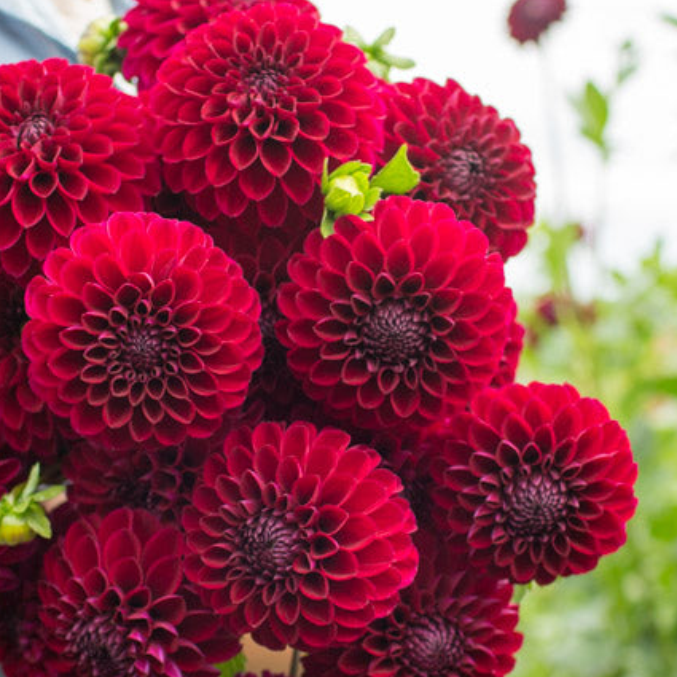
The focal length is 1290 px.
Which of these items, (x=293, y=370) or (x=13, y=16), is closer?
(x=293, y=370)

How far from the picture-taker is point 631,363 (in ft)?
6.33

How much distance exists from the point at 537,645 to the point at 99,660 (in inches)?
85.8

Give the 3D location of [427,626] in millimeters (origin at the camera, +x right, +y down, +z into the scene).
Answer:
(48, 154, 685)

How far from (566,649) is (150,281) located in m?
1.56

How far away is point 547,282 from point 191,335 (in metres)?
1.58

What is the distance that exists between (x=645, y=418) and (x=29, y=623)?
128 cm

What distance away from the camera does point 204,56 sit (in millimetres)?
712

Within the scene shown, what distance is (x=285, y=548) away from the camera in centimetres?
62

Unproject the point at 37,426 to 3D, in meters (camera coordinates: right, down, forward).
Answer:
(-0.17, 0.05, 0.70)

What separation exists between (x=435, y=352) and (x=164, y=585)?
7.3 inches

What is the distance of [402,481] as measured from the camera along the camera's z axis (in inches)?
27.9

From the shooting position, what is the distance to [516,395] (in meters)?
0.71

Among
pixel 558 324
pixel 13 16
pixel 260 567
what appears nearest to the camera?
pixel 260 567

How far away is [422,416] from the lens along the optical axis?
0.68 m

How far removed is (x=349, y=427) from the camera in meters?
0.71

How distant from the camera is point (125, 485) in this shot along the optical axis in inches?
27.6

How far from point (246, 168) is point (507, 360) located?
0.76 feet

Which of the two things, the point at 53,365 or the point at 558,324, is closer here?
the point at 53,365

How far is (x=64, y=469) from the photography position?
0.72 meters

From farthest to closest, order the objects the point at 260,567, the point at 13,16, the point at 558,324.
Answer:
the point at 558,324 → the point at 13,16 → the point at 260,567

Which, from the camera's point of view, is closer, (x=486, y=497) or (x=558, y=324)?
(x=486, y=497)

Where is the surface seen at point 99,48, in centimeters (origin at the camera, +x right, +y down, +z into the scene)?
(-16, -20, 89)
